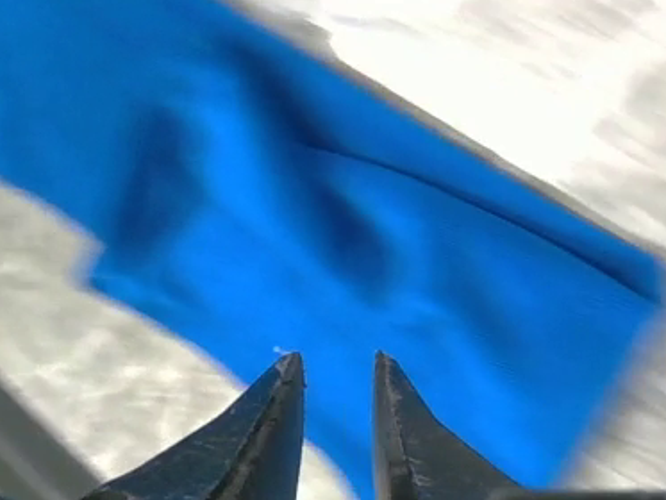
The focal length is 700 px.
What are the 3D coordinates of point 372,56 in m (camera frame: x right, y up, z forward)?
(0.014, 0.066, 0.245)

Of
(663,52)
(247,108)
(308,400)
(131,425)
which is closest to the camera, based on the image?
(663,52)

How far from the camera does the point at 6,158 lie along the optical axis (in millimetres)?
390

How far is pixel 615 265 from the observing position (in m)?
0.213

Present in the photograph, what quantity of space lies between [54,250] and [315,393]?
0.639 ft

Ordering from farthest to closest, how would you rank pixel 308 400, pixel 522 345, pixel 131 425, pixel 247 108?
pixel 131 425, pixel 308 400, pixel 247 108, pixel 522 345

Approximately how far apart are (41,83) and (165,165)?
0.090 metres

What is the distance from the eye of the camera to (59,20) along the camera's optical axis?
330mm

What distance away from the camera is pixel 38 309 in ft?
1.424

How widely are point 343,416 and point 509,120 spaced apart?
13.7 cm

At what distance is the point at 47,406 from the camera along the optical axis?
0.469m

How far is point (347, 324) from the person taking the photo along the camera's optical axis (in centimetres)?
26.8

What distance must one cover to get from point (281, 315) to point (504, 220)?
109mm

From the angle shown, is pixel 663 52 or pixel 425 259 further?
pixel 425 259

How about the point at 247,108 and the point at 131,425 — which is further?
the point at 131,425

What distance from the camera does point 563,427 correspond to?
8.52 inches

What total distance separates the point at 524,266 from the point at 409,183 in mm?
50

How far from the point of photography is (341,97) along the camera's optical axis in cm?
25.1

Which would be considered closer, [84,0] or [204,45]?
[204,45]

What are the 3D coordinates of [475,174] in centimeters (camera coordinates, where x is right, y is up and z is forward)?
(4.7, 2.5, 23.1)

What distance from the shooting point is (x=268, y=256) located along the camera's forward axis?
0.287 m

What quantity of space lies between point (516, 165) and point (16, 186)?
0.941 feet

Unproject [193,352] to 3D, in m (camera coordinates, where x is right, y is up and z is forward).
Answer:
(-0.070, -0.052, 0.355)
